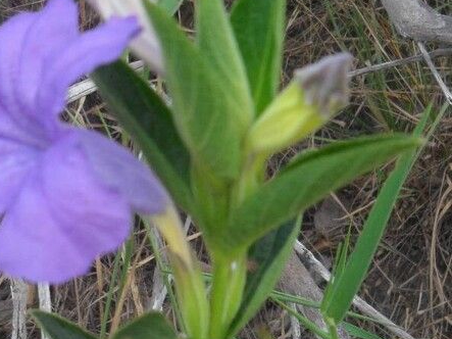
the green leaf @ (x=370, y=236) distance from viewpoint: 26.8 centimeters
